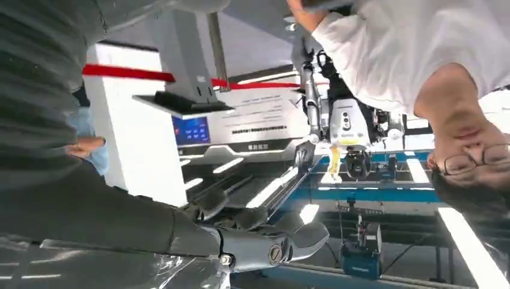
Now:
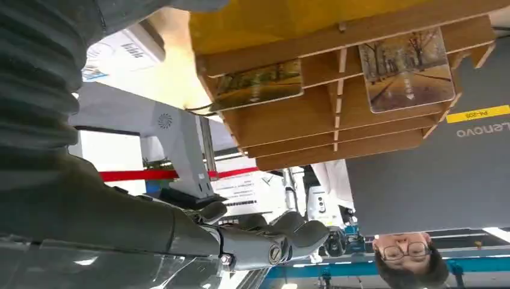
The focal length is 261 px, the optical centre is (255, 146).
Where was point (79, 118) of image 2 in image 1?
hidden
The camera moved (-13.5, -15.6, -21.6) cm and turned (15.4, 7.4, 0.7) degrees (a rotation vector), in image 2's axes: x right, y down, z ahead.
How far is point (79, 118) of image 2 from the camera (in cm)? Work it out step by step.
In image 1: hidden, so can't triangulate
Depth ~ 282.6 cm
